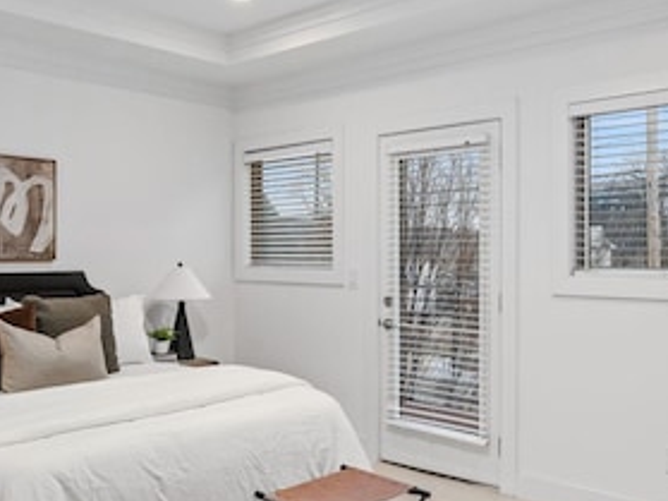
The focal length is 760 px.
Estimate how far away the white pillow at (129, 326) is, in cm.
428.5
